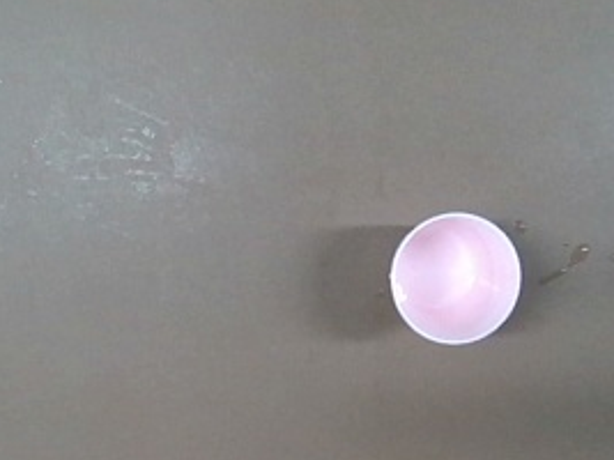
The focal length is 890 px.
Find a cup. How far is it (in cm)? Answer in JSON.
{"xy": [458, 279], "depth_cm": 58.6}
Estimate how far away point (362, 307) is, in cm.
60.6
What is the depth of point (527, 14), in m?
0.576
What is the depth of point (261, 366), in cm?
61.2
